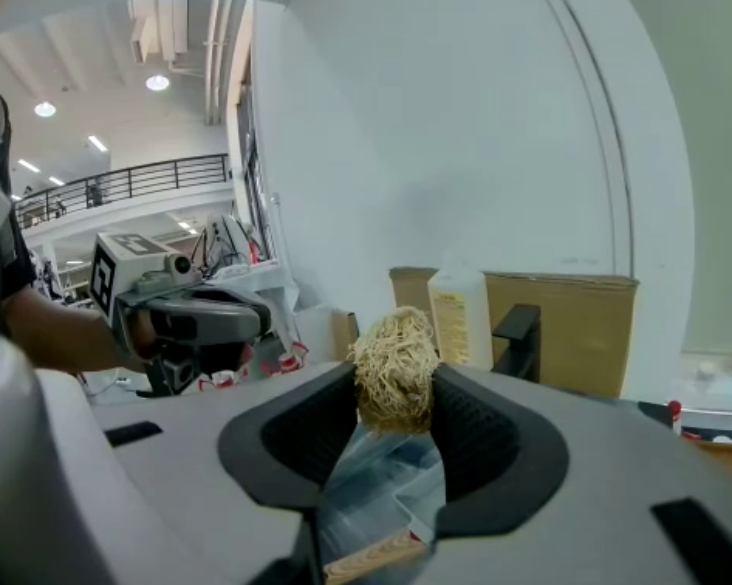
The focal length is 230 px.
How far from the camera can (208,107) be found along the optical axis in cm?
478.3

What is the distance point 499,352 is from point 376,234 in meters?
0.512

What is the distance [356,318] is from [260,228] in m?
3.875

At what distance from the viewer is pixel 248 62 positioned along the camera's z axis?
10.969 ft

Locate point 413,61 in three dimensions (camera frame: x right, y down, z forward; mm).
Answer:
(101, -565, 395)

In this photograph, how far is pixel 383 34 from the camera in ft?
1.403

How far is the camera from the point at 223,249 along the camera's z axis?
56.48 inches

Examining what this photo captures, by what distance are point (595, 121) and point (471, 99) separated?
244 mm

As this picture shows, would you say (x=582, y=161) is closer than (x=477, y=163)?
Yes

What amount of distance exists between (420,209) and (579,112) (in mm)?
411

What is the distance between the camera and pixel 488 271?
45.0 centimetres

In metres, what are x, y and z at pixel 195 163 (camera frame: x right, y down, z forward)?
(-5.028, -3.430, 5.393)

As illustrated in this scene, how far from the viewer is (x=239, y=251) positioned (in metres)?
1.487

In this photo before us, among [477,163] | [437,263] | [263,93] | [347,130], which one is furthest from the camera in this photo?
[263,93]

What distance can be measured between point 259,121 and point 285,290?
70.12 inches

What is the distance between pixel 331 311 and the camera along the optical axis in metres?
1.234

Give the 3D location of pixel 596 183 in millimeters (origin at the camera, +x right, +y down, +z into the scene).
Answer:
(352, -155, 228)

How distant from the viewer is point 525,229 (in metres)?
0.358

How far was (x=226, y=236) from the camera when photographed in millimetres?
1448

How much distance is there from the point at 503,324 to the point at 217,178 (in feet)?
25.547

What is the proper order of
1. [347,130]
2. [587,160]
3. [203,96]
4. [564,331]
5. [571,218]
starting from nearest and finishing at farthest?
[587,160]
[571,218]
[564,331]
[347,130]
[203,96]
